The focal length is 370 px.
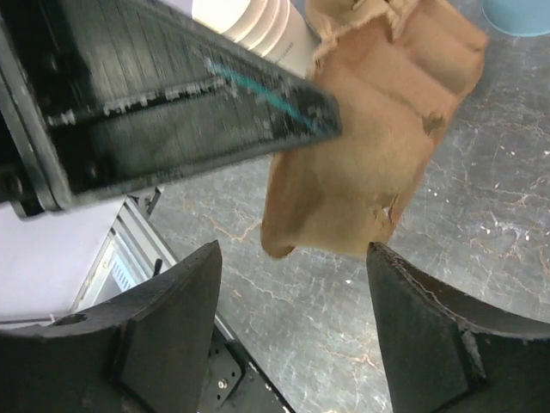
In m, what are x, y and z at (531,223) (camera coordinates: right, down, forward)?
(0.224, 0.015, 0.309)

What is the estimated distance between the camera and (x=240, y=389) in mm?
476

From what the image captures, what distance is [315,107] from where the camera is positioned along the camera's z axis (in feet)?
0.355

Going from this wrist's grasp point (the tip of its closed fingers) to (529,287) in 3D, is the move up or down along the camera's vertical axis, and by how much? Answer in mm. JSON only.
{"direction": "down", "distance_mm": 52}

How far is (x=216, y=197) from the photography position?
1.854 feet

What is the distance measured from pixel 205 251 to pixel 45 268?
2.274ft

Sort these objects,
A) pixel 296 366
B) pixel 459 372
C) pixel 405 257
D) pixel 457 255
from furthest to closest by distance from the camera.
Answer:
pixel 296 366 > pixel 405 257 > pixel 457 255 > pixel 459 372

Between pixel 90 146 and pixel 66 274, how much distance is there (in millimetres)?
719

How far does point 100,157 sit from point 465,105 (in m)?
0.357

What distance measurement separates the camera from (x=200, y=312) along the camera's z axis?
0.377 ft

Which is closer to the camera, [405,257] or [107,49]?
[107,49]

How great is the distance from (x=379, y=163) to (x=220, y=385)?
1.482ft

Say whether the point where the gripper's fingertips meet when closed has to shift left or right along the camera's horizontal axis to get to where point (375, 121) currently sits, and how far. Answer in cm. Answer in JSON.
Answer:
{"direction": "right", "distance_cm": 2.5}

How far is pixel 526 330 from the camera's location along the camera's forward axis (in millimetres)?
59

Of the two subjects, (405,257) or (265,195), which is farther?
(265,195)

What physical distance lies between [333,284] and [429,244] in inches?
4.57

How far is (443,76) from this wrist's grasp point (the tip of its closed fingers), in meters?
0.117

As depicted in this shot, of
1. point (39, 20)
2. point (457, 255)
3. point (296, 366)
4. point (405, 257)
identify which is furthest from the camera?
point (296, 366)

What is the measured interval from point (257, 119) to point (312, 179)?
0.031m

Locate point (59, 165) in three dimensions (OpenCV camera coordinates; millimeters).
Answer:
(-57, -11, 101)

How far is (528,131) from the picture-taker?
0.322 metres

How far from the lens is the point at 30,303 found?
712mm

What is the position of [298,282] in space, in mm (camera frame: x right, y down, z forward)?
(29, 92, 449)

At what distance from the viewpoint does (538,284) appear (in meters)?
0.299

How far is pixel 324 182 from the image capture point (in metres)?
0.129

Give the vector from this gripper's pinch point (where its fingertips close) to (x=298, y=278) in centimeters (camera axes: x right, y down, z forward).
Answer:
(2.2, 7.0, 30.1)

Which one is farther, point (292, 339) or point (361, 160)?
point (292, 339)
